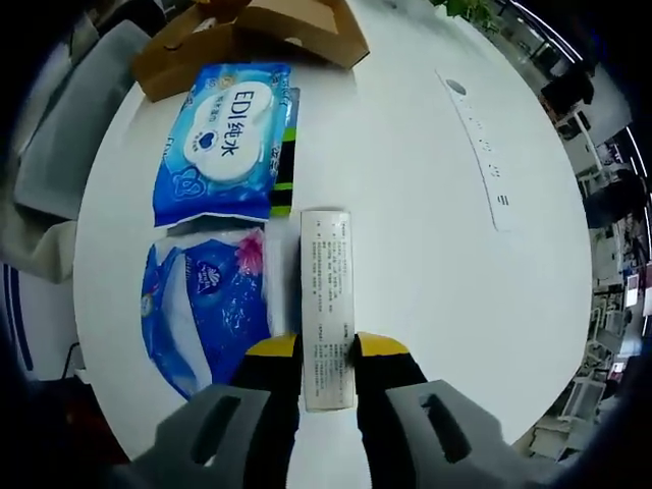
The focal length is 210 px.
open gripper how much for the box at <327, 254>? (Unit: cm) 3cm
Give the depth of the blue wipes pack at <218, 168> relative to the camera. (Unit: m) 0.14m
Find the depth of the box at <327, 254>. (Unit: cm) 12cm
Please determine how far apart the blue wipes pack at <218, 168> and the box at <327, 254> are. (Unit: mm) 107mm
